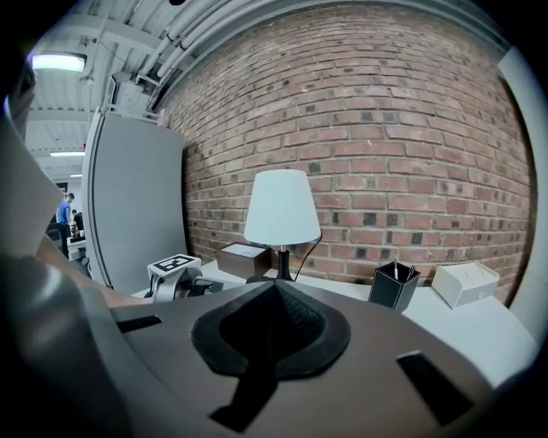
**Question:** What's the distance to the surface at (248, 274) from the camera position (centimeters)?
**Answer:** 44.3 centimeters

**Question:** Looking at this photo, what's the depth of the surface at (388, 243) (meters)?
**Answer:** 0.345 meters

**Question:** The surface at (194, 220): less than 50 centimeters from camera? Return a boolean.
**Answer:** false

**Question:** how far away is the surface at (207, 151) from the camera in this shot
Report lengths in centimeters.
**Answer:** 65.4 centimeters

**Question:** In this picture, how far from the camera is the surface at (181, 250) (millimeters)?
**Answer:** 707 millimeters

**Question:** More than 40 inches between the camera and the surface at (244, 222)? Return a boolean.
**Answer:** false

